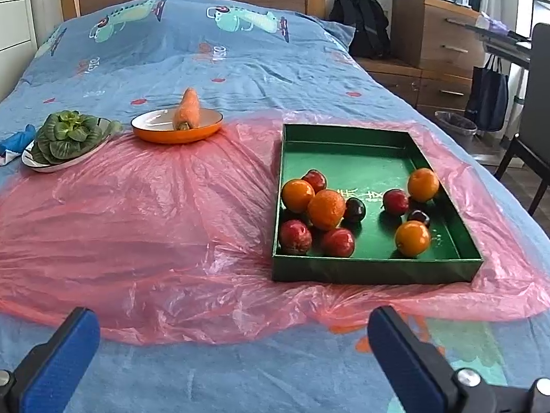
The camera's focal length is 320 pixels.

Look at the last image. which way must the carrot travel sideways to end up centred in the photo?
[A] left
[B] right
[B] right
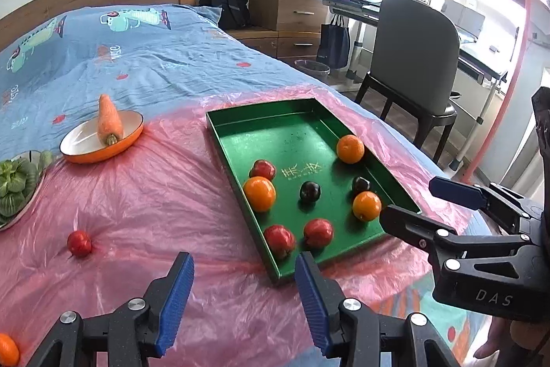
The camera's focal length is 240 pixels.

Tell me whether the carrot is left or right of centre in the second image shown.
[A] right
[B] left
[B] left
